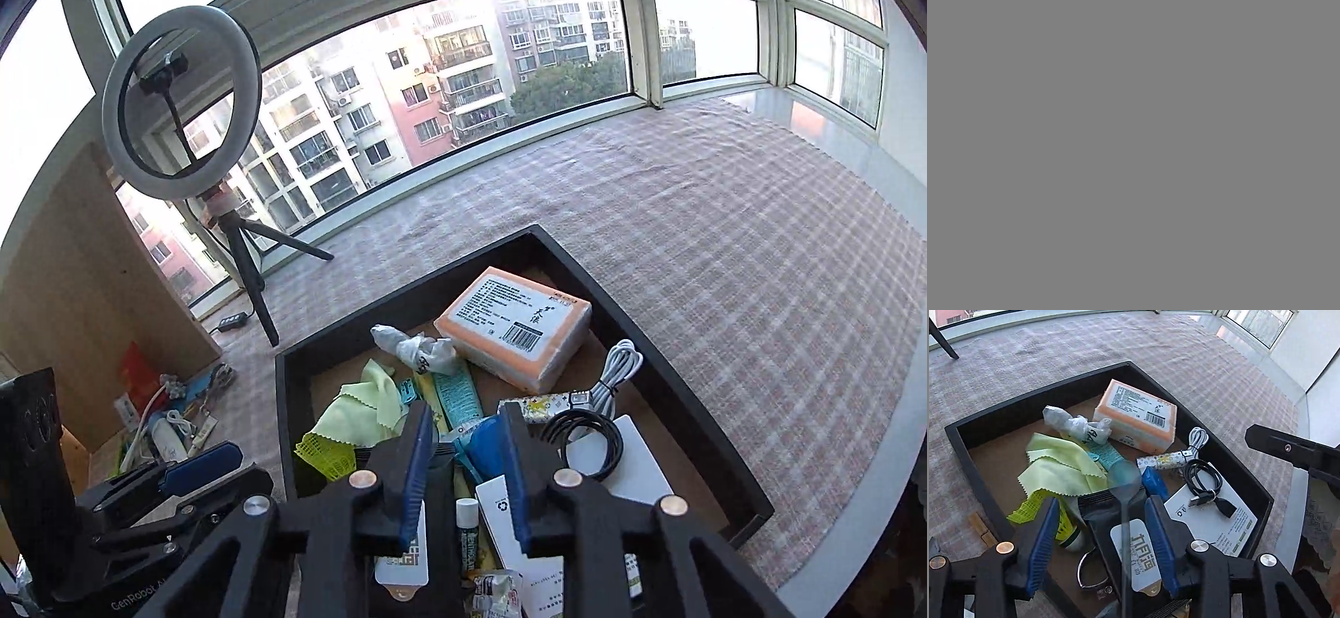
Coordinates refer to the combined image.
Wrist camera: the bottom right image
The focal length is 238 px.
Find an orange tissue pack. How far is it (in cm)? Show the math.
Location: (1136, 412)
Edge pixels: (1099, 402), (1174, 435)
Span in pixels = √((1174 − 1099)² + (435 − 402)²) = 82 px
Real span ≈ 11.2 cm
Distance from the camera = focal length × real span ÷ span in pixels = 238 × 11.2 ÷ 82 = 32.5 cm
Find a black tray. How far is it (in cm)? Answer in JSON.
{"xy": [968, 434], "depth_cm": 25.2}
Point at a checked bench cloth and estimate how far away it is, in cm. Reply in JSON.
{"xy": [1069, 351], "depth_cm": 46.8}
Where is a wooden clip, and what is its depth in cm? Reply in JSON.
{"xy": [984, 526], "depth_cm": 21.0}
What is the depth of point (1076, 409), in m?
0.362
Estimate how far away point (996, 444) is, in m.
0.286
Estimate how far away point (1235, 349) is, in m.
0.873
